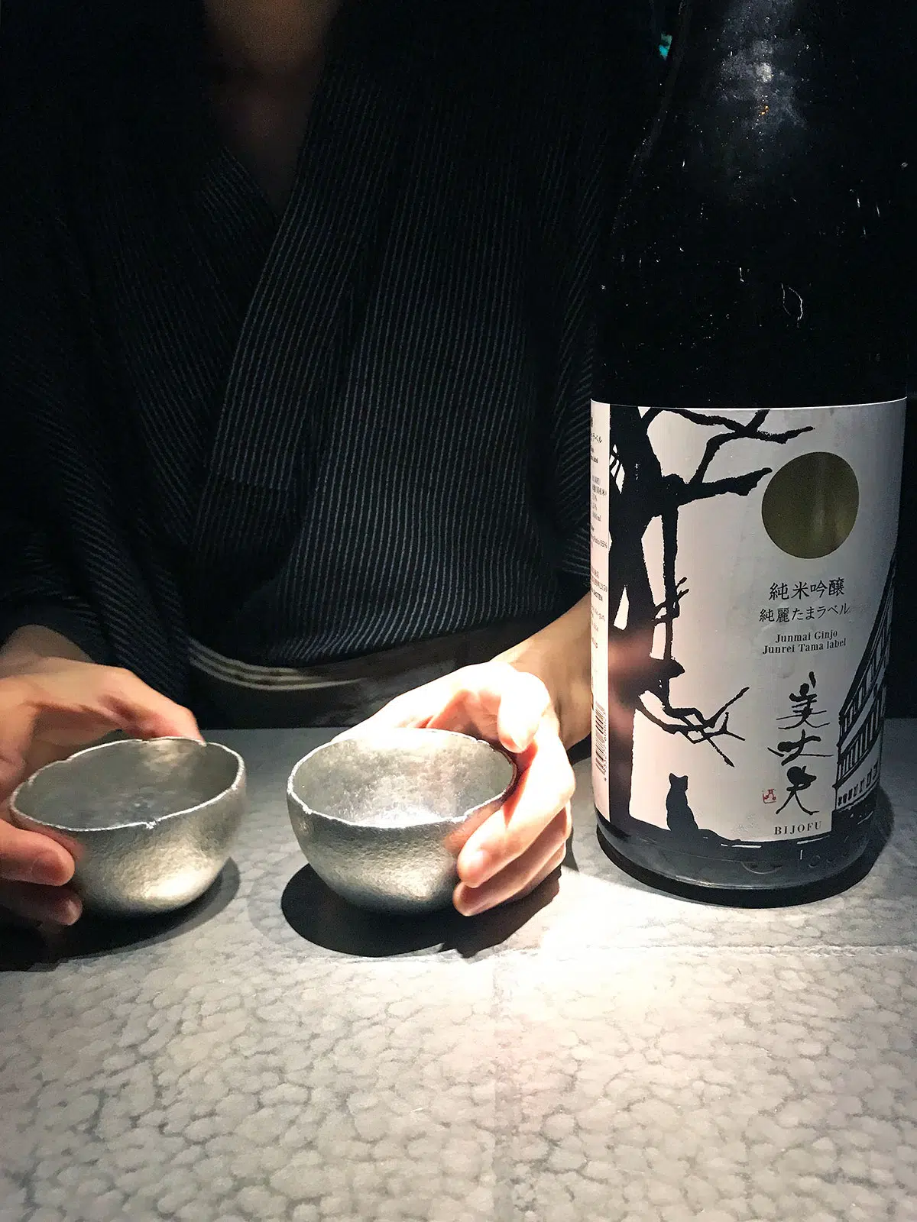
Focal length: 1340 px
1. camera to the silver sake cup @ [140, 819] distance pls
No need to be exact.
0.47 metres.
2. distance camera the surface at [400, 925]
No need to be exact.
Its depth is about 0.44 metres.
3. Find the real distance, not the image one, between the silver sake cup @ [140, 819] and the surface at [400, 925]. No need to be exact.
Roughly 0.10 metres in a straight line.
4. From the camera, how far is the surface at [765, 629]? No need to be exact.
Estimated at 0.42 metres.
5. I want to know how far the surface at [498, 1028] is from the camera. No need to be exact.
Its depth is about 0.39 metres.
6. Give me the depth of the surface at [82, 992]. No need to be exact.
Estimated at 0.42 metres.
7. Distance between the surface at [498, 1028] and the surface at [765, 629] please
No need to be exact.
Around 0.15 metres, point to point.
